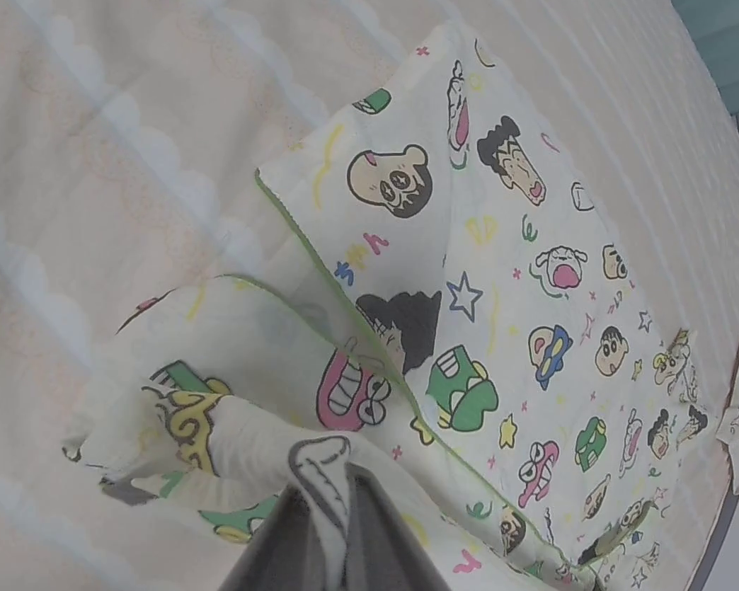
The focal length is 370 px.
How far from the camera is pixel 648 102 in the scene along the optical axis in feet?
1.273

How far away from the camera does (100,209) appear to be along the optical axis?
128mm

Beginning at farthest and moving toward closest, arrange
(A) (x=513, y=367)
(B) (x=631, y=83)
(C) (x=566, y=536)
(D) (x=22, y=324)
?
1. (B) (x=631, y=83)
2. (C) (x=566, y=536)
3. (A) (x=513, y=367)
4. (D) (x=22, y=324)

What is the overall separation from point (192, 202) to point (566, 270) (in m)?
0.250

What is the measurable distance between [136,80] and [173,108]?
0.079 ft

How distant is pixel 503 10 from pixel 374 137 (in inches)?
8.35

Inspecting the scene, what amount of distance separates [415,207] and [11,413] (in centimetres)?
21.0

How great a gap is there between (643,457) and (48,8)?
593 mm

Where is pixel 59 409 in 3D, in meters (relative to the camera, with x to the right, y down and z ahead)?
(-0.126, 0.049, 0.116)

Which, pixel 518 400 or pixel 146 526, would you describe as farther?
pixel 518 400

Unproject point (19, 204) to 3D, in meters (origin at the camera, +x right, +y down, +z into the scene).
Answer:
(-0.145, -0.037, 0.110)

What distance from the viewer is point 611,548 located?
0.951ft

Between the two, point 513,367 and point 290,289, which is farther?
point 513,367

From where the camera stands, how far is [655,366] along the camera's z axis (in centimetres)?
32.6

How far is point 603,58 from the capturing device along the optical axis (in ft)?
1.098

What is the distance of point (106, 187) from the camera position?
0.423ft

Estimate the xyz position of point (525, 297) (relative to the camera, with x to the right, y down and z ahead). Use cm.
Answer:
(10.2, 0.2, 23.3)

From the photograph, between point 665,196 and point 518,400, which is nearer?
point 518,400

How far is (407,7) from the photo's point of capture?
20.6 centimetres

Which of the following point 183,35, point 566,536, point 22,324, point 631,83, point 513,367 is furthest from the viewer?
point 631,83

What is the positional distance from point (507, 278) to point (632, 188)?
0.774ft

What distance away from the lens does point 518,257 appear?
231 millimetres

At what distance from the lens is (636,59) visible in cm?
39.3
